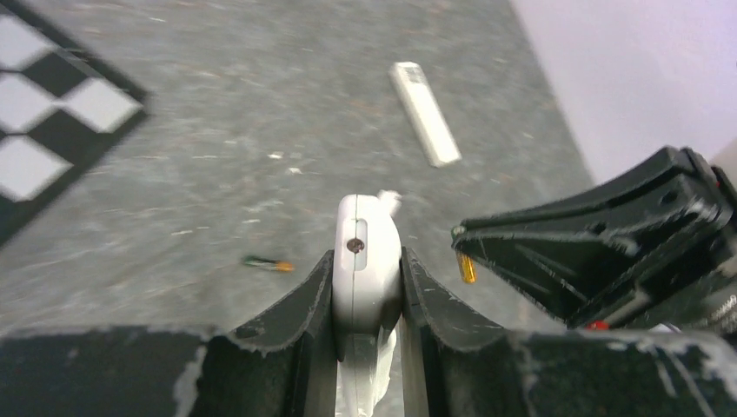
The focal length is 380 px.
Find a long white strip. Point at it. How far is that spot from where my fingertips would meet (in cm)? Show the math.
Where the fingertips would meet: pixel (369, 256), depth ≈ 14.9 cm
Long white strip: pixel (408, 77), depth ≈ 50.6 cm
Ahead = object depth − fingertip depth = 50.6 − 14.9 = 35.7 cm
Right of the fingertips ≈ 4.7 cm
Down from the fingertips ≈ -19.6 cm
Total distance = √(ahead² + right² + down²) = √(35.7² + 4.7² + (-19.6)²) = 41.0 cm
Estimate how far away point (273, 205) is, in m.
0.378
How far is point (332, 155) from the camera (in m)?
0.432
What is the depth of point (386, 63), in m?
0.522
